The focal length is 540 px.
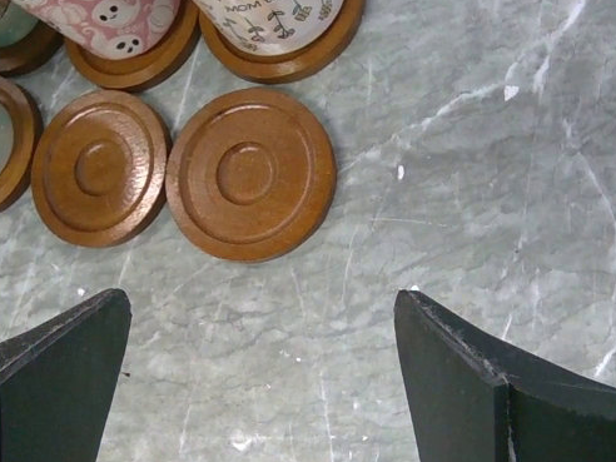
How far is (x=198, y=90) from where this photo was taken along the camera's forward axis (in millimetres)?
363

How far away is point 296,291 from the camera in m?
0.326

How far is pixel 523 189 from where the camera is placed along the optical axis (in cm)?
30.1

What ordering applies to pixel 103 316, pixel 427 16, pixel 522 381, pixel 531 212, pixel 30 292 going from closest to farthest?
pixel 522 381 → pixel 103 316 → pixel 531 212 → pixel 427 16 → pixel 30 292

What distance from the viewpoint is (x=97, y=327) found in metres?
0.123

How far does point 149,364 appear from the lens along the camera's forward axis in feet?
1.130

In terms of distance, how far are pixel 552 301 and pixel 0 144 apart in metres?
0.372

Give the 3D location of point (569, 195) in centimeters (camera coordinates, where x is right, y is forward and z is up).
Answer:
(13.8, 29.5, 1.9)

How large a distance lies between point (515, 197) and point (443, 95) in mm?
71

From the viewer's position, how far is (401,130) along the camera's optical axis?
12.72 inches

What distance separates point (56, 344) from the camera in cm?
10.1

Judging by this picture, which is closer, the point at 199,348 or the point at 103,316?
the point at 103,316

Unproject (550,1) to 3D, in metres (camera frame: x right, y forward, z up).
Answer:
(0.136, 0.312, 0.129)

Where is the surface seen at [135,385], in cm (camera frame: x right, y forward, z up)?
(-11.2, 34.5, -9.9)

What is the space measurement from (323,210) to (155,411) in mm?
165

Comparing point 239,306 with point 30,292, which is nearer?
point 239,306

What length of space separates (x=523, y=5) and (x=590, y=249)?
5.62 inches

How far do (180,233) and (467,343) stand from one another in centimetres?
27.5

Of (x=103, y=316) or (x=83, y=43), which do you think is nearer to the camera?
(x=103, y=316)

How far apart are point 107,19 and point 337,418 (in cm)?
27.0

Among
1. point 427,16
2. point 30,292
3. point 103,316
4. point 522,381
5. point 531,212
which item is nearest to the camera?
point 522,381

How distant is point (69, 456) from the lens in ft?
0.349

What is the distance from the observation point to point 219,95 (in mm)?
346
